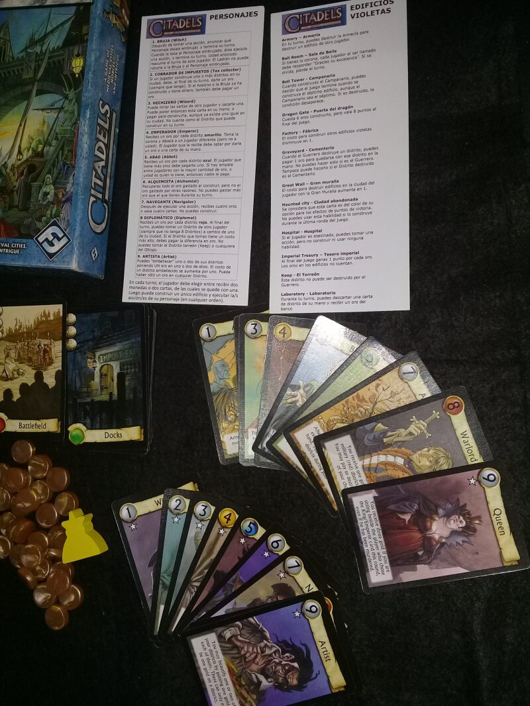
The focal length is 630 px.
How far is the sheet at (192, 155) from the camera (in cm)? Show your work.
Opposite edges: (201, 11), (184, 304)
Real span ≈ 18.1 cm
Span in pixels = √((201 − 184)² + (304 − 11)²) = 293 px
Distance from the camera = focal length × real span ÷ span in pixels = 630 × 18.1 ÷ 293 = 38.9 cm
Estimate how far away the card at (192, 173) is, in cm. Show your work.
Opposite edges: (201, 10), (185, 304)
Real span ≈ 18.1 cm
Span in pixels = √((201 − 185)² + (304 − 10)²) = 294 px
Distance from the camera = focal length × real span ÷ span in pixels = 630 × 18.1 ÷ 294 = 38.8 cm
